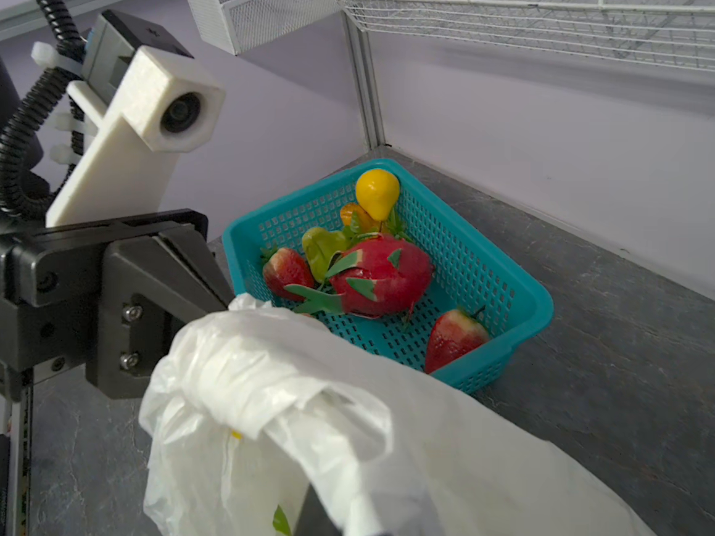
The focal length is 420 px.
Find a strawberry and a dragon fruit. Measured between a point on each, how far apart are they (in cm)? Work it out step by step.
Strawberry: pixel (285, 269), depth ~ 56.1 cm
Dragon fruit: pixel (379, 277), depth ~ 46.7 cm
Offset in the image plane ~ 11.8 cm
Depth offset = 56.1 - 46.7 = 9.4 cm
Straight-line distance = sqrt(offset in the image plane**2 + depth offset**2) = sqrt(11.8**2 + 9.4**2) = 15.1 cm
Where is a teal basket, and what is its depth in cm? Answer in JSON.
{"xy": [478, 274], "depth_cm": 44.5}
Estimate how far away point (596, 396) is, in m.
0.40
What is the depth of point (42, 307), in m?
0.16
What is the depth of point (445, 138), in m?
0.74
